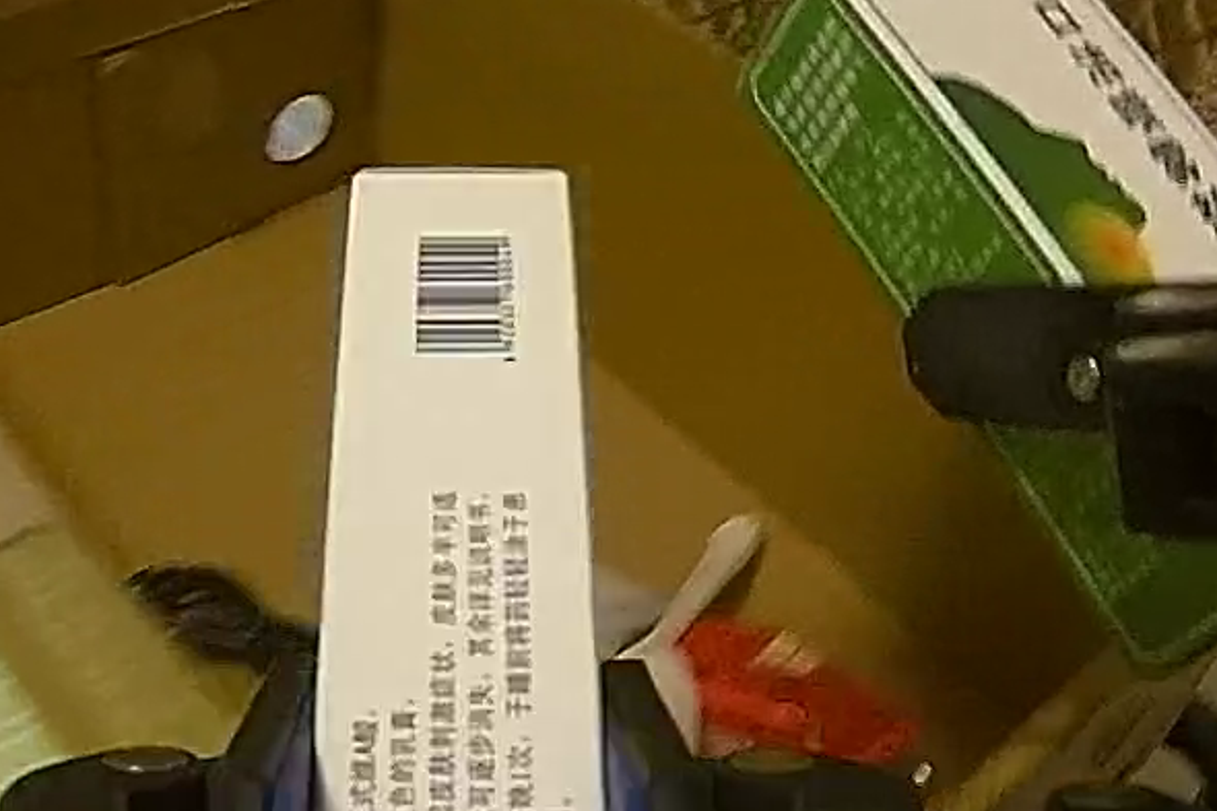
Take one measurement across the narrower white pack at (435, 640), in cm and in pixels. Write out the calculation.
Physical span: about 2.6 cm
Endpoints: (320, 640), (599, 640)
Span in the image = 599 - 320 = 279 px
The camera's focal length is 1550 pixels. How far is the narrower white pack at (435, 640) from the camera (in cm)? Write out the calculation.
Depth = focal length * physical span / span in the image = 1550 * 2.6 / 279 = 14.4 cm
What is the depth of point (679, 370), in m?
0.464
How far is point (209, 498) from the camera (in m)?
0.438
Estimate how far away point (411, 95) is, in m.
0.521
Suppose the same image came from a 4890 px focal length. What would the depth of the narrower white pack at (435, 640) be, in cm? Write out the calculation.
Depth = focal length * physical span / span in the image = 4890 * 2.6 / 279 = 45.6 cm
